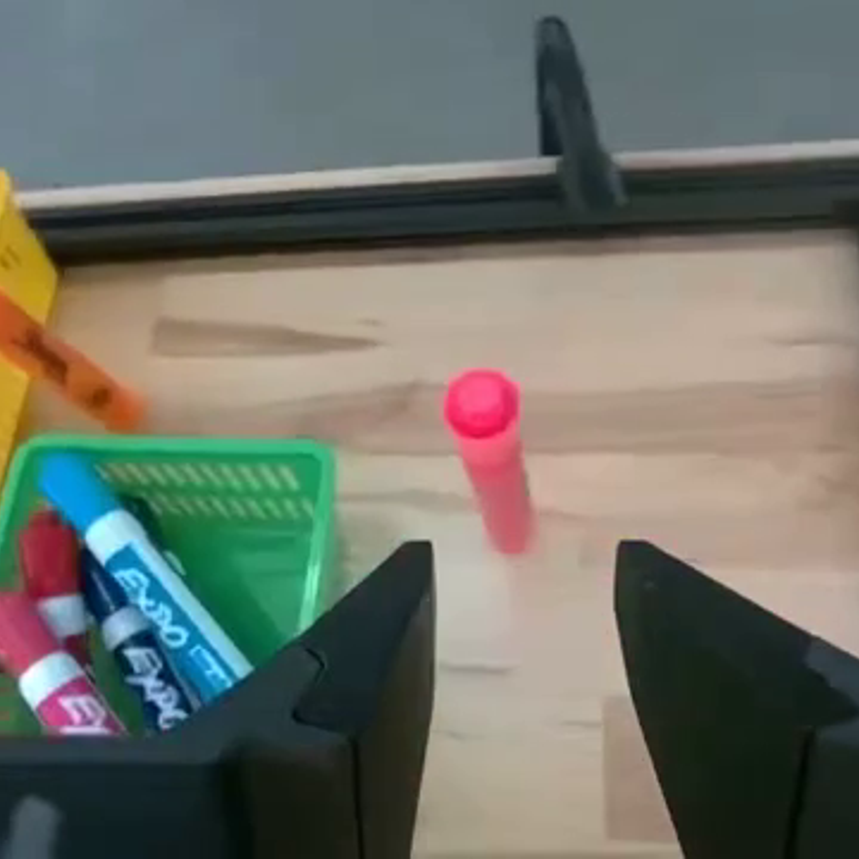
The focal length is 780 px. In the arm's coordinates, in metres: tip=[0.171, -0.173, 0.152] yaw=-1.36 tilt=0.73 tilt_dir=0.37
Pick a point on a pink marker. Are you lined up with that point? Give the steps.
Pink marker: pixel (58, 690)
Where the gripper would land if lowered straight down: (548, 659)
Error right in the image ≈ -0.143 m
Error up in the image ≈ -0.012 m
Image right, in the arm's axes = (cos(yaw), sin(yaw)) = (cos(-1.36), sin(-1.36)) = (0.209, -0.978)
Image up, in the arm's axes = (-sin(yaw), cos(yaw)) = (0.978, 0.209)
Move = error right * image right + error up * image up = -0.143 * (0.209, -0.978) + (-0.012) * (0.978, 0.209) = (-0.042, 0.137) m
New position = tip + move = (0.171, -0.173) + (-0.042, 0.137) = (0.129, -0.036) m
Length of the move = sqrt((-0.042)^2 + 0.137^2) = 0.143 m
Lined up (within 0.02 m)? 0.143 >= 0.02, so no
